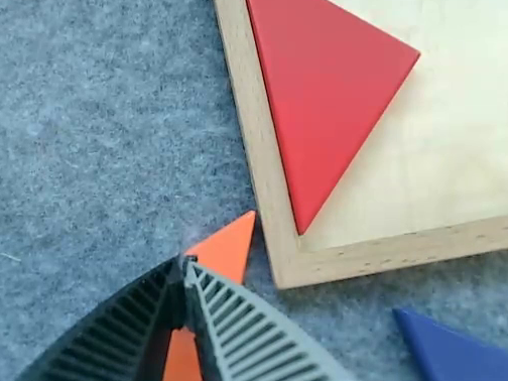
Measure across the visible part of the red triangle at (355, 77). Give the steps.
Actual size ~ 4.5 cm
Edge pixels: (268, 98), (412, 65)
Size in the image = sqrt((412 - 268)**2 + (98 - 65)**2) = 148 px
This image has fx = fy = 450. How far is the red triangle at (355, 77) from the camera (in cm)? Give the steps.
Depth = focal length * actual size / size in the image = 450 * 4.5 / 148 = 13.7 cm
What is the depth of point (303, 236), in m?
0.140
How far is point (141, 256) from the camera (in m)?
0.143
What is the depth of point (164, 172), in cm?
14.8
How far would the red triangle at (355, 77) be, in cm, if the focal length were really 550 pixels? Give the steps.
Depth = focal length * actual size / size in the image = 550 * 4.5 / 148 = 16.7 cm
